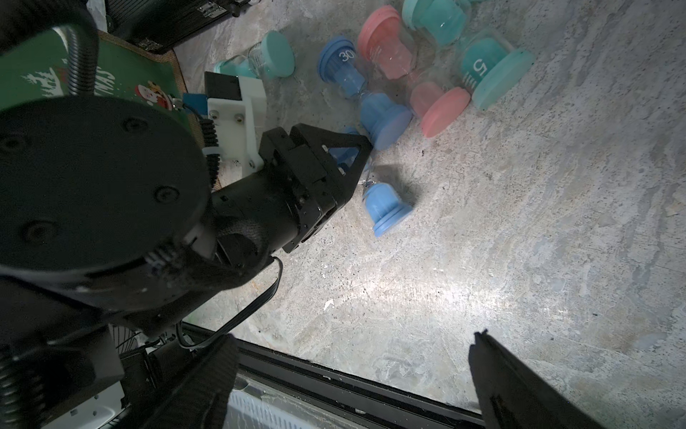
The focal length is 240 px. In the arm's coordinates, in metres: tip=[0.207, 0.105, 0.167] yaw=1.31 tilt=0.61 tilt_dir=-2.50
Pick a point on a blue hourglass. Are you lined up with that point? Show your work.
Blue hourglass: pixel (388, 211)
Going straight down, the gripper lands at: (431, 250)
Error right in the image: about -0.034 m
Error up in the image: about 0.038 m
Image right, in the arm's axes = (cos(yaw), sin(yaw)) = (cos(1.31), sin(1.31)) = (0.258, 0.966)
Image up, in the arm's axes = (-sin(yaw), cos(yaw)) = (-0.966, 0.258)
Move = error right * image right + error up * image up = -0.034 * (0.258, 0.966) + 0.038 * (-0.966, 0.258) = (-0.045, -0.023) m
Target = tip + move = (0.207, 0.105) + (-0.045, -0.023) = (0.162, 0.082) m
Length of the move = sqrt((-0.045)^2 + (-0.023)^2) = 0.051 m
Lined up (within 0.02 m)? 0.051 >= 0.02, so no
